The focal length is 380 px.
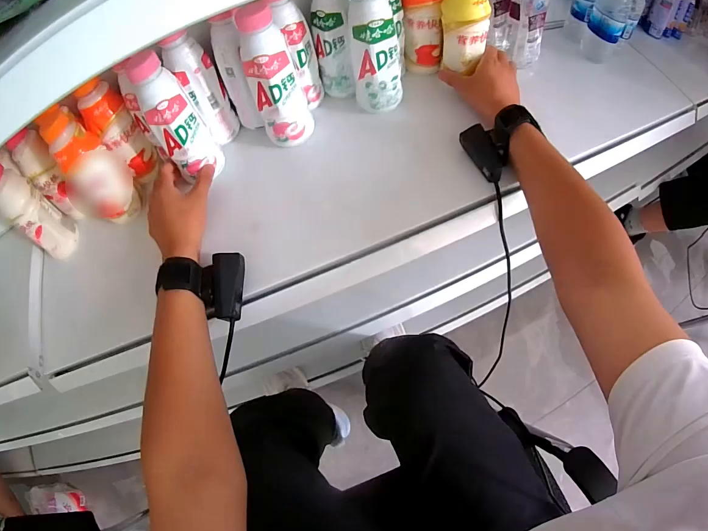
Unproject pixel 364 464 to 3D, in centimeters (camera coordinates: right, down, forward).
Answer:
(2.6, 56.2, 95.3)

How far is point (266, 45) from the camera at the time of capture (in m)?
0.344

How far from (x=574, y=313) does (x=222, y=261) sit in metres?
0.340

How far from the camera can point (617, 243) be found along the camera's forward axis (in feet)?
0.829

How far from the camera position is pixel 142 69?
1.036ft

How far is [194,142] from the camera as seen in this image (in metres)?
0.412

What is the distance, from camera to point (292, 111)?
42.4cm

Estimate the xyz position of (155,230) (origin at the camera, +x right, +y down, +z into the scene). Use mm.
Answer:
(-243, -38, 413)

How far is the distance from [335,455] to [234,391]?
0.469 m

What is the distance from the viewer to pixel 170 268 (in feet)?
1.151

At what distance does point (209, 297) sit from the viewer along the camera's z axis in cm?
36.8

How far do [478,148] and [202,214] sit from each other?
0.336m

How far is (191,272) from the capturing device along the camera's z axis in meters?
0.358

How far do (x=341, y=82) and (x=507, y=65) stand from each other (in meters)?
0.238

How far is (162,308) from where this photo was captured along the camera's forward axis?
13.24 inches

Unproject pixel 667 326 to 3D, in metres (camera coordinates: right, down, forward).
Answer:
(0.225, 0.051, 0.199)
